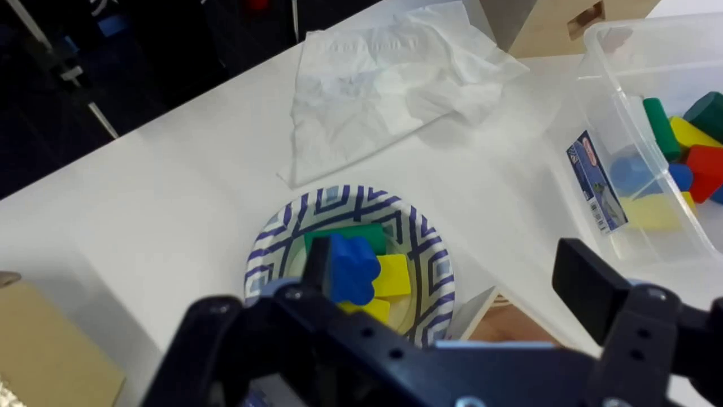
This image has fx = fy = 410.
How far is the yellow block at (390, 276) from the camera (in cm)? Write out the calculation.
Real size ≈ 3.0 cm
Endpoints: (388, 255), (392, 295)
Size in the image = √((392 − 388)² + (295 − 255)²) = 40 px
Depth = focal length × real size / size in the image = 410 × 3.0 / 40 = 30.8 cm
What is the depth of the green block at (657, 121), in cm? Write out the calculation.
Real size ≈ 6.6 cm
Endpoints: (648, 98), (674, 160)
Size in the image = √((674 − 648)² + (160 − 98)²) = 67 px
Depth = focal length × real size / size in the image = 410 × 6.6 / 67 = 40.4 cm
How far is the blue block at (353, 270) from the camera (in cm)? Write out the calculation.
Real size ≈ 4.7 cm
Endpoints: (353, 303), (355, 237)
Size in the image = √((355 − 353)² + (303 − 237)²) = 66 px
Depth = focal length × real size / size in the image = 410 × 4.7 / 66 = 29.2 cm
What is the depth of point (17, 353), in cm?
23.7
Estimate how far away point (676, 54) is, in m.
0.37
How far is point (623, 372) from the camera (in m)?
0.08
